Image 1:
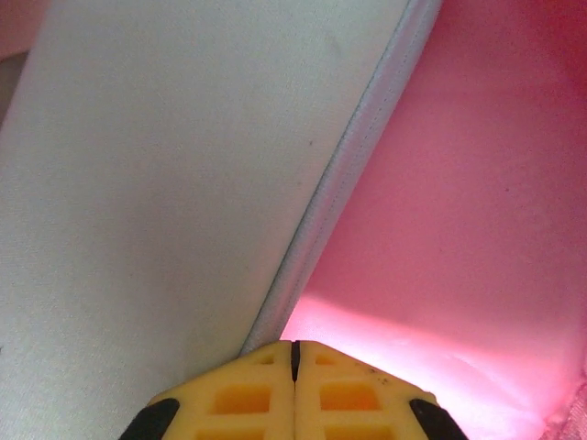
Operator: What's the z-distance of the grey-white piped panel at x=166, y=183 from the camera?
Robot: About 7 centimeters.
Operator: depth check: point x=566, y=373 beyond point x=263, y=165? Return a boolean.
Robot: True
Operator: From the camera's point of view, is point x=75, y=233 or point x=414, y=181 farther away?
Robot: Point x=414, y=181.
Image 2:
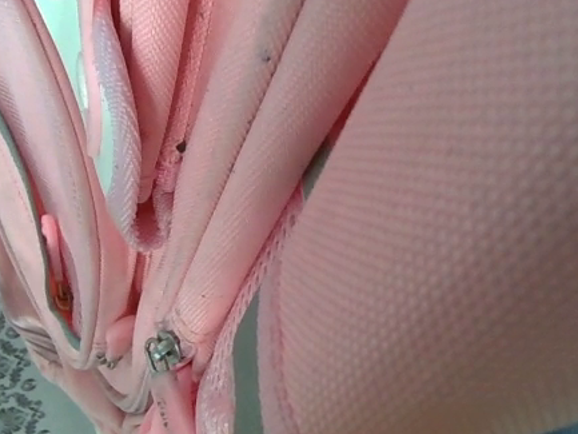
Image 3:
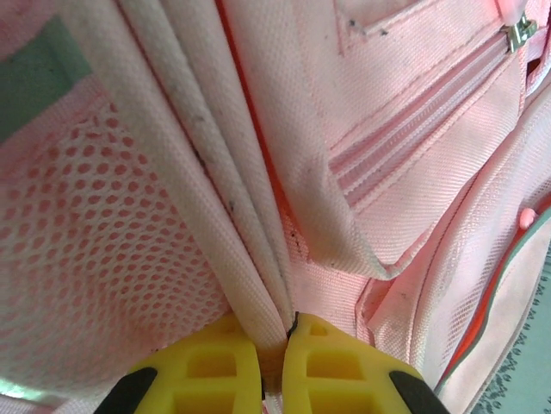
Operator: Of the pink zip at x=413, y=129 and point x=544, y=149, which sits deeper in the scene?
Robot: Point x=544, y=149.
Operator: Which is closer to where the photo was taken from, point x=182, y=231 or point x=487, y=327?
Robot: Point x=182, y=231.
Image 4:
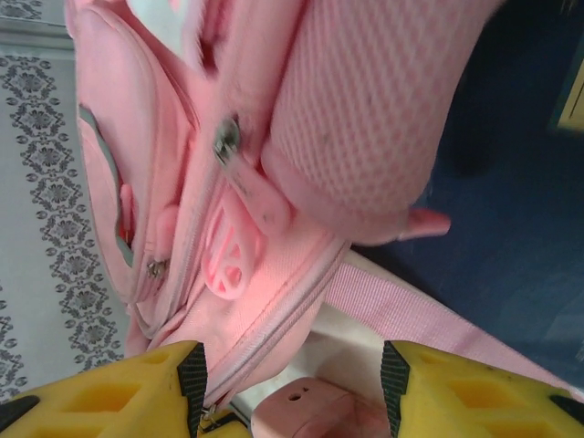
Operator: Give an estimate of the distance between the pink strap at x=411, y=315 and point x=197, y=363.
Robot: About 11 centimeters.
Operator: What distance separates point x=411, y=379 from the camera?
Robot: About 7 centimeters.
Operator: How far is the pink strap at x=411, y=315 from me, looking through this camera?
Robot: About 17 centimeters.
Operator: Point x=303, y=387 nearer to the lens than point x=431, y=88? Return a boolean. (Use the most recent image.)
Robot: False
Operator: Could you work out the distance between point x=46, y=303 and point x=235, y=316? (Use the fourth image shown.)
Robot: About 55 centimeters.
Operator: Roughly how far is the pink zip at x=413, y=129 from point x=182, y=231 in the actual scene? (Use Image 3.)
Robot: About 10 centimeters.
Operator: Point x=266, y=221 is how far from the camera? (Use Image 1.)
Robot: About 8 centimeters.
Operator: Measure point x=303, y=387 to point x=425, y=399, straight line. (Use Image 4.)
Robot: About 19 centimeters.
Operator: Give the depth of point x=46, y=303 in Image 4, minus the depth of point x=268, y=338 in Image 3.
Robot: 47 centimeters.
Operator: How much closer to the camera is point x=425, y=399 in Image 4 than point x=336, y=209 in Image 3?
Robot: 3 centimeters.
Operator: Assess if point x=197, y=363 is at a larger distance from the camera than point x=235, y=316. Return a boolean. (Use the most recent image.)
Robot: False
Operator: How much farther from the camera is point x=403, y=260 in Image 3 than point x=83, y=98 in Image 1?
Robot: 7 centimeters.
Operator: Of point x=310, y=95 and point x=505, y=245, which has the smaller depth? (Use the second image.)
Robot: Point x=505, y=245.
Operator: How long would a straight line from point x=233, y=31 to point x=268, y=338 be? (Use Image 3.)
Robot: About 7 centimeters.
